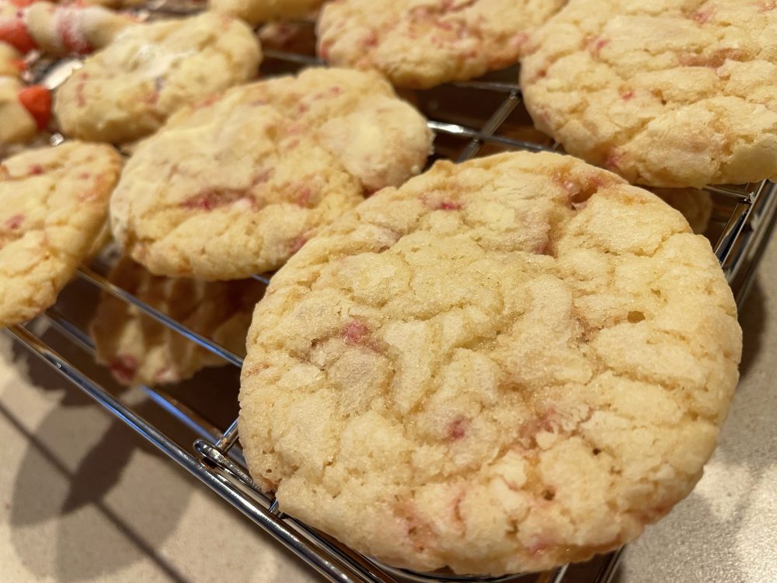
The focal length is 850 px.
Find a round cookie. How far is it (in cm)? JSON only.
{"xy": [492, 366], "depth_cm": 13.1}
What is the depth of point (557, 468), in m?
0.120
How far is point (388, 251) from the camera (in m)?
0.150
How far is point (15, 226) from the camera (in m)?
0.186
